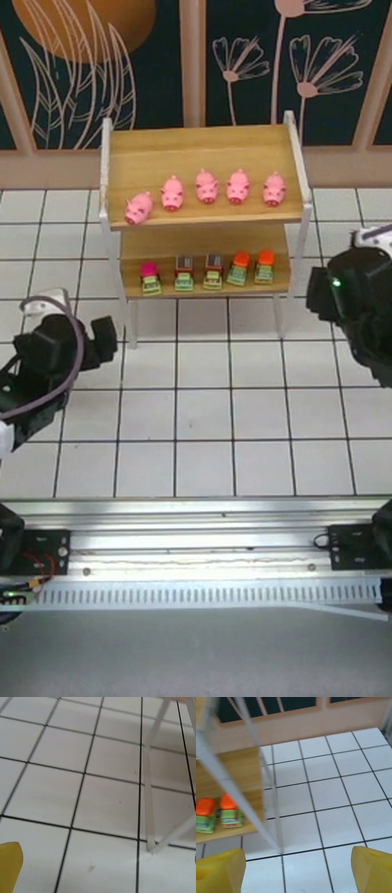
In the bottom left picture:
### What is the projected distance from the fingertips to the thin white shelf leg at 148,795 along the approach direction? Roughly is fine.
approximately 20 cm

### Quick one: is the thin white shelf leg at 148,795 leftward of the tool tip?
no

